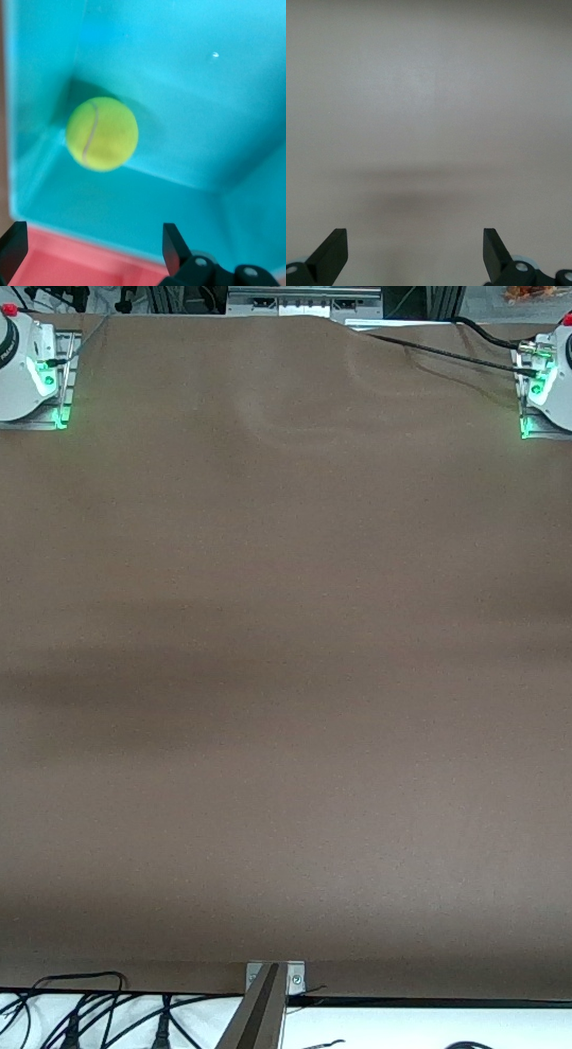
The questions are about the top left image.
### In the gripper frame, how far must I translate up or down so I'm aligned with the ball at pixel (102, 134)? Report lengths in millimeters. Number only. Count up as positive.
62

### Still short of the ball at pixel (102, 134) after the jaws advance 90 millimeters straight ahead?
no

